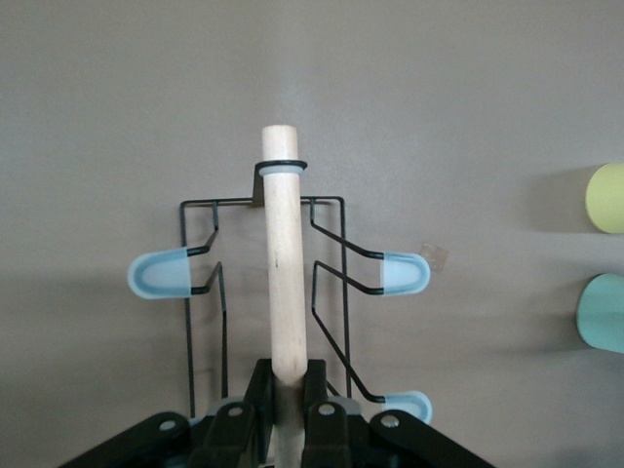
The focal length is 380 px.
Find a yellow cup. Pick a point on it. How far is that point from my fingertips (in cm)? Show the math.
Where the fingertips would meet: pixel (291, 381), depth ≈ 16.4 cm
Yellow cup: pixel (605, 187), depth ≈ 37.2 cm
Forward = object depth − fingertip depth = 37.2 − 16.4 = 20.8 cm
Right of the fingertips ≈ 29.9 cm
Down from the fingertips ≈ -11.2 cm
Distance = √(forward² + right² + down²) = √(20.8² + 29.9² + (-11.2)²) = 38.1 cm
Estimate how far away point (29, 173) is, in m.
0.289
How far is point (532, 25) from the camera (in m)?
0.371
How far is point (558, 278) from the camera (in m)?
0.389
